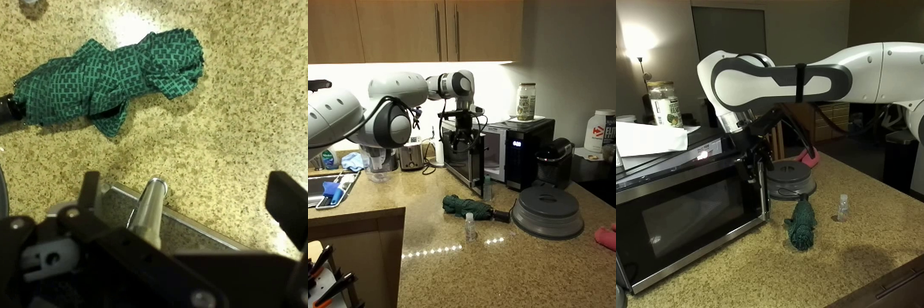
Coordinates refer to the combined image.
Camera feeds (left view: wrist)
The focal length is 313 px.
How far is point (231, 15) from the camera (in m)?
0.354
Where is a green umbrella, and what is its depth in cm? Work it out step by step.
Position in the image: (74, 87)
Endpoints: (30, 124), (197, 39)
Size in pixels = √((197 − 30)² + (124 − 39)²) = 187 px
Actual size ≈ 20.4 cm
Depth = focal length × actual size ÷ size in pixels = 313 × 20.4 ÷ 187 = 34.1 cm
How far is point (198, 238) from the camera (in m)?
0.364
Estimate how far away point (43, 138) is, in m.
0.395
